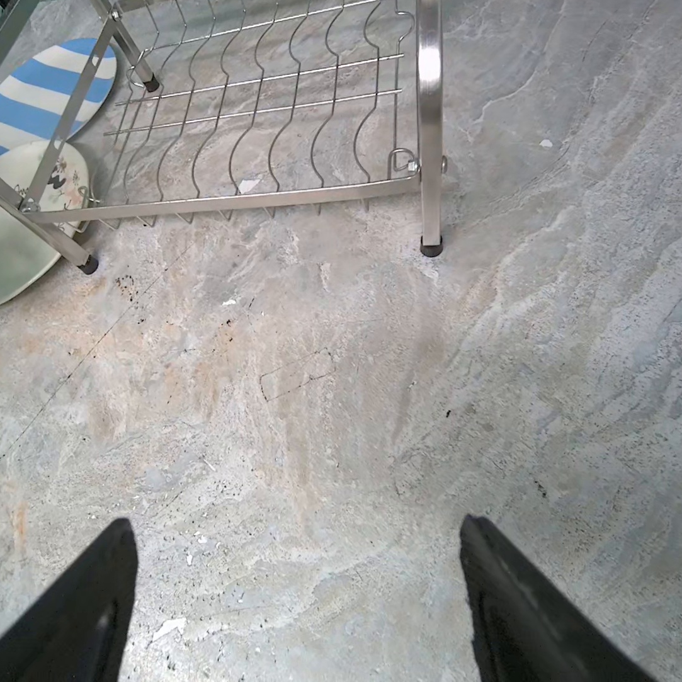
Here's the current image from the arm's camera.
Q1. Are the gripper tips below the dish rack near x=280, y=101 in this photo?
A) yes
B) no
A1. A

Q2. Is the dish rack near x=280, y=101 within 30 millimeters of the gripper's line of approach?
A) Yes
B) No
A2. B

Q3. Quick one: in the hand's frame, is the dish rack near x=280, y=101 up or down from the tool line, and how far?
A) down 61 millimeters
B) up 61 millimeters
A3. B

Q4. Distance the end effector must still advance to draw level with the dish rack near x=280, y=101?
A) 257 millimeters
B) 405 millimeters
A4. B

